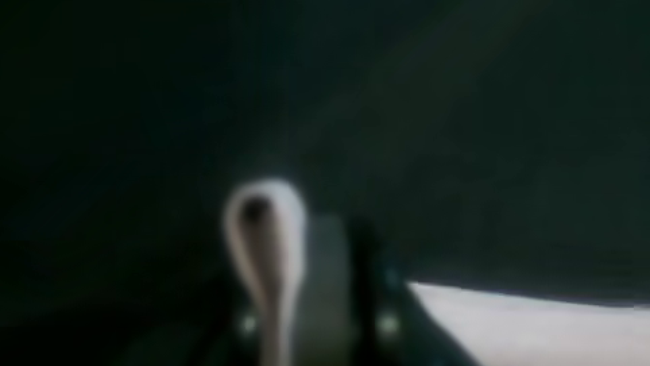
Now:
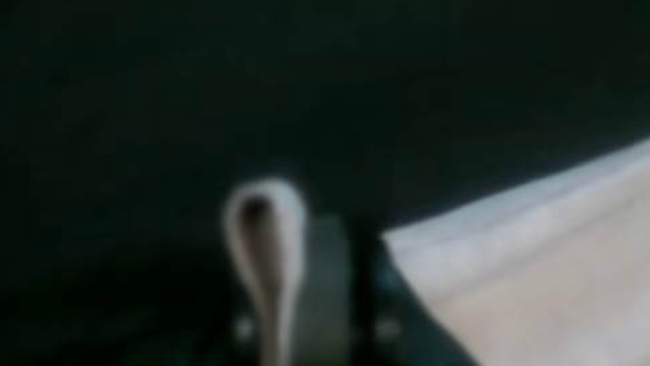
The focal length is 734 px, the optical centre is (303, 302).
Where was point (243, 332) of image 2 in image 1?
on the gripper
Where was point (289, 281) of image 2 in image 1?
on the gripper
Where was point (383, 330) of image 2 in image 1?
on the gripper
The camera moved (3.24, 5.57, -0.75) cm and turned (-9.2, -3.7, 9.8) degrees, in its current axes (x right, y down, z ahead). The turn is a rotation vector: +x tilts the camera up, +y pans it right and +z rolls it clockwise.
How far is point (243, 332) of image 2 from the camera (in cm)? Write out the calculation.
Match in image 1: it moves with the camera, so can't triangulate
Estimated depth ≈ 9.2 cm
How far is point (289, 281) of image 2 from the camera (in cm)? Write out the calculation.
Match in image 1: it moves with the camera, so can't triangulate
Estimated depth ≈ 10.0 cm
